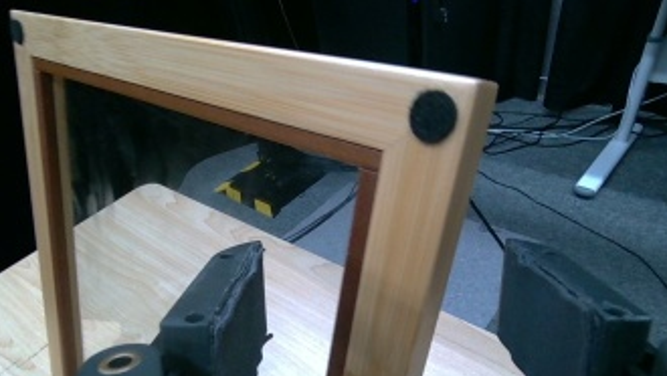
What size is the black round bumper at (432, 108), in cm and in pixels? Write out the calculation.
Real size: about 1.1 cm
Opposite edges: (432, 89), (432, 144)
Apparent size = 144 - 89 = 55 px
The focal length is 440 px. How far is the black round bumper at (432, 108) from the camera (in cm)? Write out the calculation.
Depth = focal length * real size / apparent size = 440 * 1.1 / 55 = 8.8 cm
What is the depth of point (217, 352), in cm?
7.0
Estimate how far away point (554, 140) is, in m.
1.729
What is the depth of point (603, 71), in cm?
177.7
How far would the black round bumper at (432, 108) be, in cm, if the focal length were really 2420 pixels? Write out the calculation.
Depth = focal length * real size / apparent size = 2420 * 1.1 / 55 = 48.4 cm
